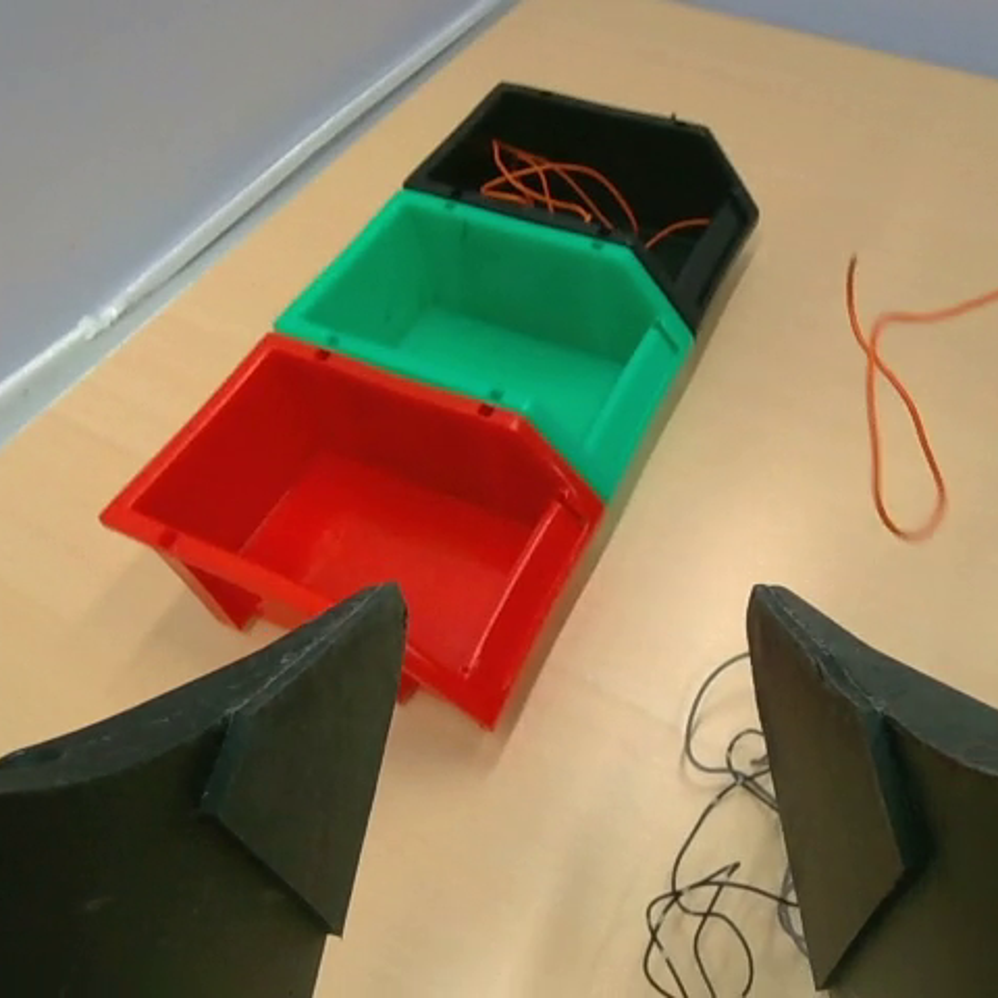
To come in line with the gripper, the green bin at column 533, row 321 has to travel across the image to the right.
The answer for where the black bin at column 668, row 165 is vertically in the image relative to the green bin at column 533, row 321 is up.
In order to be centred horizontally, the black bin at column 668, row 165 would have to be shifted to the left.
